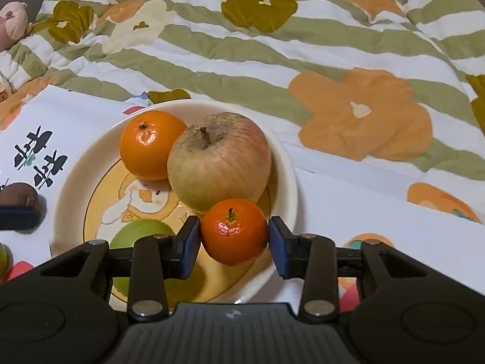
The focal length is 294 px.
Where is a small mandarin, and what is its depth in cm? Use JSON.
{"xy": [234, 231], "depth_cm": 12.6}
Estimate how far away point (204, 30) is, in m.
0.750
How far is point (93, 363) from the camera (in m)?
0.037
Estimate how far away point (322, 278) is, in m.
0.070
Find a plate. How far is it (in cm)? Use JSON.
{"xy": [70, 187], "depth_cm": 23.1}
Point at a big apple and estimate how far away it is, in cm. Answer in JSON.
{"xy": [220, 163], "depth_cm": 17.4}
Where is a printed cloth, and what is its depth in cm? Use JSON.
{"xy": [404, 226], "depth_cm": 19.1}
